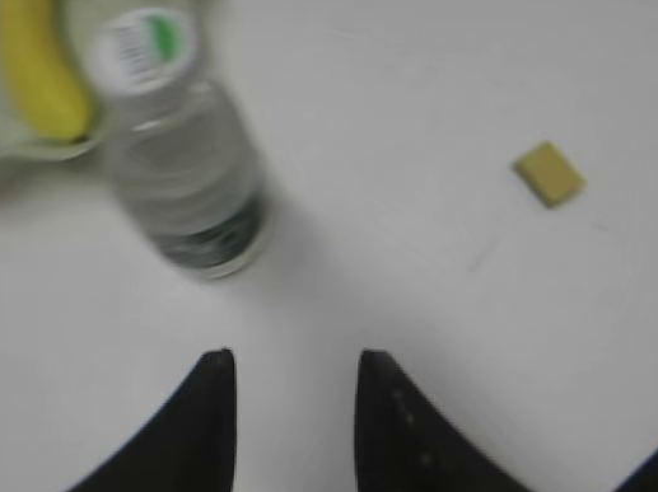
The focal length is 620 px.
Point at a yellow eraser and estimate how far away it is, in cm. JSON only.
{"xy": [544, 168], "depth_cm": 33.5}
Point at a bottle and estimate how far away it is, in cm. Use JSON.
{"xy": [201, 212], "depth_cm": 24.3}
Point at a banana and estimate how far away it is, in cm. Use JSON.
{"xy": [51, 98], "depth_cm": 32.7}
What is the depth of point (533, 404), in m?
0.30
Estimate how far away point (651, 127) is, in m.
0.35
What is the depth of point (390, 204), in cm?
34.4
